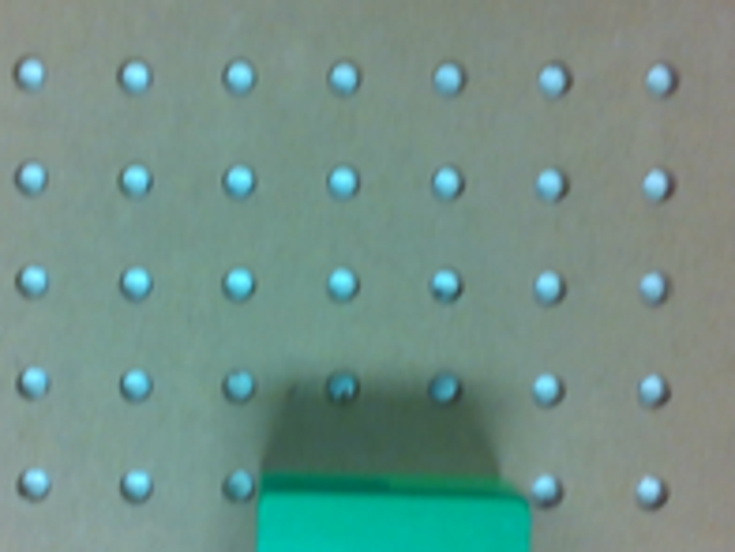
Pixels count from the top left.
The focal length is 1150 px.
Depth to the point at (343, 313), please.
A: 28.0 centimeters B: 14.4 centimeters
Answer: A: 28.0 centimeters
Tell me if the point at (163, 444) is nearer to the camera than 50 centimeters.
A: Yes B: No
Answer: A: Yes
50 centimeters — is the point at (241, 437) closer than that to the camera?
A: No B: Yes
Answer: B: Yes
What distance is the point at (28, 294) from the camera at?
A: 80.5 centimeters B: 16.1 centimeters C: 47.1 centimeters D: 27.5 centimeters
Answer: D: 27.5 centimeters
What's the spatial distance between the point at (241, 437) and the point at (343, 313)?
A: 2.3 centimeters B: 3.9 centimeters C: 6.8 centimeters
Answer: B: 3.9 centimeters
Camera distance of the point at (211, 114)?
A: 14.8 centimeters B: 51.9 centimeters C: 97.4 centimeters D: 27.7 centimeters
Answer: D: 27.7 centimeters
